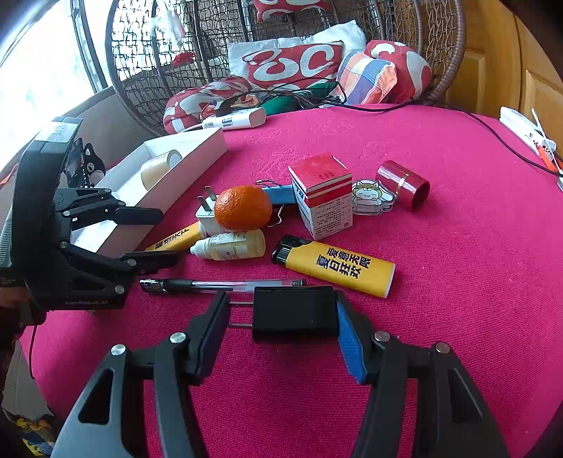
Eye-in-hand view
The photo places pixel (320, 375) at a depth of 9.8 cm.
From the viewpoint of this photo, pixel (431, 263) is 11.9 cm away.
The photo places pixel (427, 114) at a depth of 26.5 cm.
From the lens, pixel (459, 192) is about 14.9 cm away.
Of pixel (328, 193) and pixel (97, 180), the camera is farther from pixel (97, 180).
